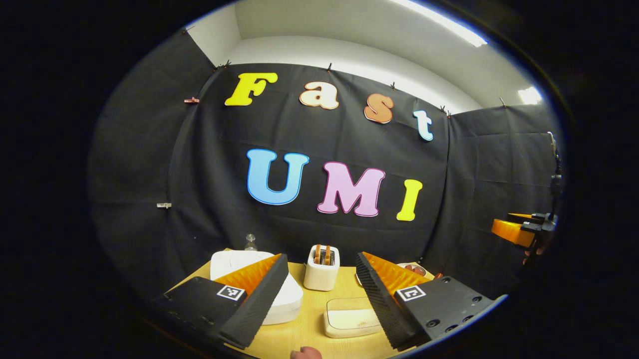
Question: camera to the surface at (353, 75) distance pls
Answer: 84.4 centimetres

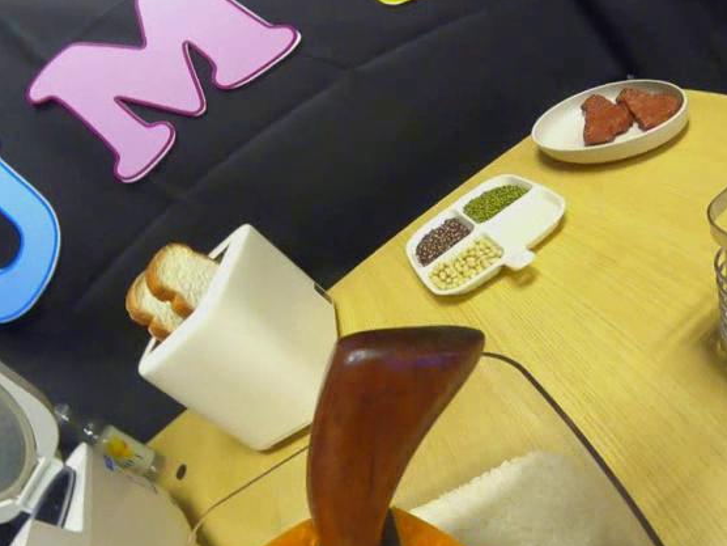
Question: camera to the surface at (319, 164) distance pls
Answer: 60.2 centimetres

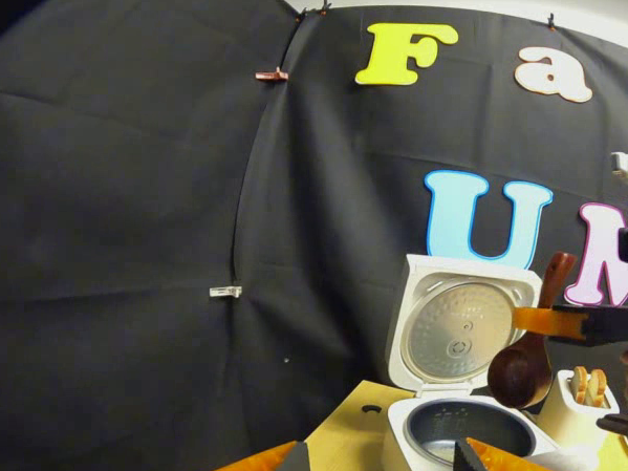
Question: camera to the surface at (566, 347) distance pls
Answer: 63.2 centimetres

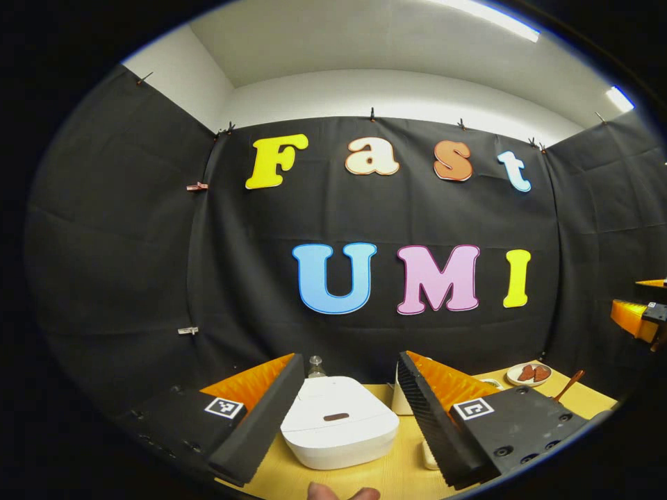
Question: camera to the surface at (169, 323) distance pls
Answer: 69.8 centimetres

